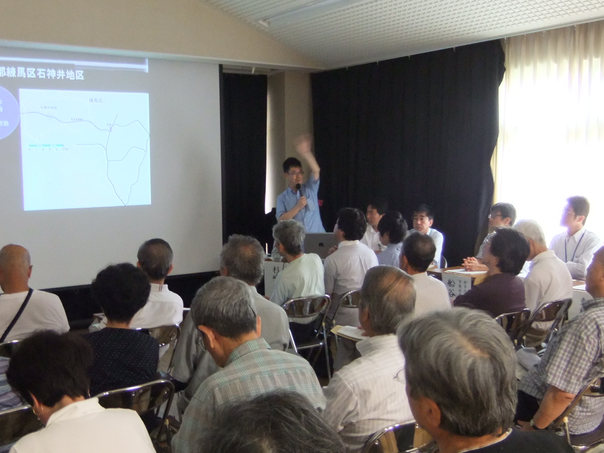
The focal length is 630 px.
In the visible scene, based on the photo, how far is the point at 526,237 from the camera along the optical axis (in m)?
4.18

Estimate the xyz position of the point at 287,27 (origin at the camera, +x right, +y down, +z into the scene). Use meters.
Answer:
(-0.16, -1.98, 6.45)

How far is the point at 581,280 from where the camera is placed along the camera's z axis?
5.14 meters

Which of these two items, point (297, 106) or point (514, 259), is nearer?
point (514, 259)

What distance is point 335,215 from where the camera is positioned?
306 inches

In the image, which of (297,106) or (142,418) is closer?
(142,418)

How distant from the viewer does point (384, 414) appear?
6.57ft

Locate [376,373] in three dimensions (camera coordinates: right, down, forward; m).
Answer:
(0.24, 0.47, 1.99)

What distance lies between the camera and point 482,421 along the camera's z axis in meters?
1.19

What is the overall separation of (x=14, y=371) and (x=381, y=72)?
20.1 feet

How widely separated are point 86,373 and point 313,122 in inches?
259

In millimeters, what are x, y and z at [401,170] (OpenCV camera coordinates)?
(1072, -604, 7034)

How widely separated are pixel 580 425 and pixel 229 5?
4.93 m

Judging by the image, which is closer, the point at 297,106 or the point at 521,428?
the point at 521,428

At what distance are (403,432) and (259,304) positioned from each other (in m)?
1.24

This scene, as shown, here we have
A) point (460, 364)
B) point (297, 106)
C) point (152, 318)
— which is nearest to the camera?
point (460, 364)

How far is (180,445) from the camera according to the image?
188 centimetres

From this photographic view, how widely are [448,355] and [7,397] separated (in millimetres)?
1633

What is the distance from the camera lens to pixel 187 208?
6530 millimetres

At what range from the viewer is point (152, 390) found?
2311mm

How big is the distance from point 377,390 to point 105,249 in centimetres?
451

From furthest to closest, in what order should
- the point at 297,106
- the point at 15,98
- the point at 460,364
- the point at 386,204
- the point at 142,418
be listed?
the point at 297,106, the point at 386,204, the point at 15,98, the point at 142,418, the point at 460,364

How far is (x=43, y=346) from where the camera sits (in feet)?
5.17
